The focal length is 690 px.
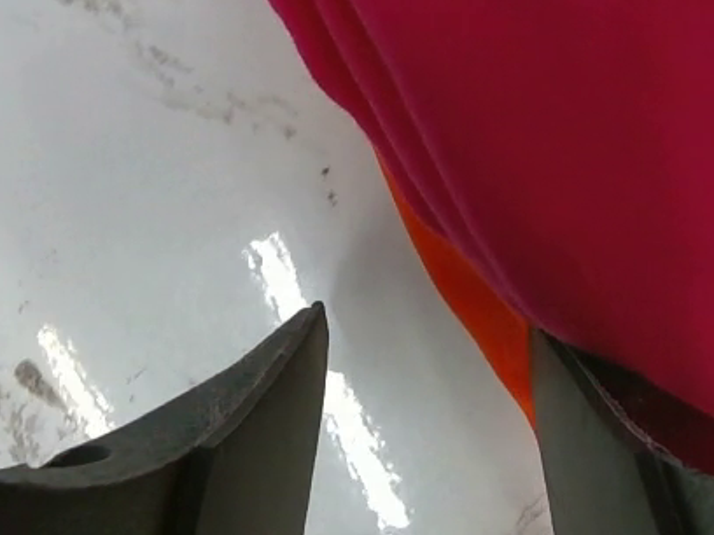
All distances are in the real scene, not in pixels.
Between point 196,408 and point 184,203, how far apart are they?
8.0 centimetres

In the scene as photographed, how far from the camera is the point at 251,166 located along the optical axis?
160 mm

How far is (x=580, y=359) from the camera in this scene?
0.359 feet

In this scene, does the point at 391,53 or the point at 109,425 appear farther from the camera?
the point at 109,425

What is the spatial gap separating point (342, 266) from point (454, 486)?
0.063 metres

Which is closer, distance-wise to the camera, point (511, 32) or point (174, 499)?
point (174, 499)

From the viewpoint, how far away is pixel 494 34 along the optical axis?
0.140 meters

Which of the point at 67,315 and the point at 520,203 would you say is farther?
the point at 67,315

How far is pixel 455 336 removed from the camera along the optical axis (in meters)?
0.162

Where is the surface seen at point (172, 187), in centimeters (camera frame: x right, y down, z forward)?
(-4.3, -1.9, 16.4)

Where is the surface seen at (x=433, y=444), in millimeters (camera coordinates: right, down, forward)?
(19, 44, 171)

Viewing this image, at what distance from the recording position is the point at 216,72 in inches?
6.11

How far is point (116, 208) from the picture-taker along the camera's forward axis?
16.8 centimetres

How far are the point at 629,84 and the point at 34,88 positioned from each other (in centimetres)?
13.5

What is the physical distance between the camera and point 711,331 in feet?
0.504

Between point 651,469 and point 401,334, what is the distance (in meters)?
0.099

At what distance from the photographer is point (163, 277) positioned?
0.171 m

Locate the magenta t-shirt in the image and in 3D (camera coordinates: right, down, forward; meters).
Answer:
(667, 76), at (0.069, -0.042, 0.143)
